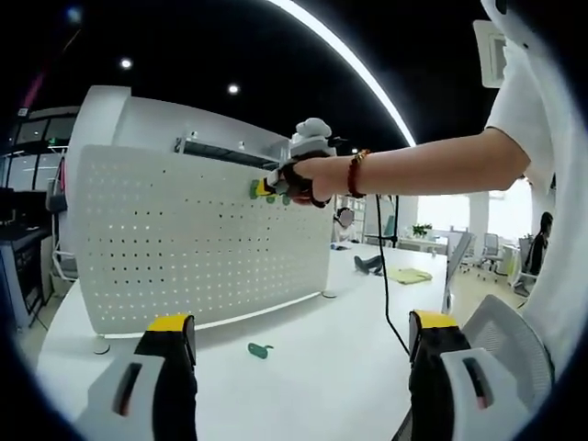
**Quick one: depth of the white tabletop at pixel (304,386) (centimetres)?**
23

**Distance of the spare green hook at pixel (259,349) from the lens (centimetres)?**
30

**Which one is more distant from the lens: pixel (423,273) or pixel (322,108)?**
pixel (322,108)

**Distance of pixel (211,117) from the lens (centimetres)?**
250

**Where along the depth axis is pixel (435,258), counting from the camera (centimetres)?**
133

**Need the camera-distance difference: pixel (371,254) minus pixel (256,206). Give it in centimetres.**
102

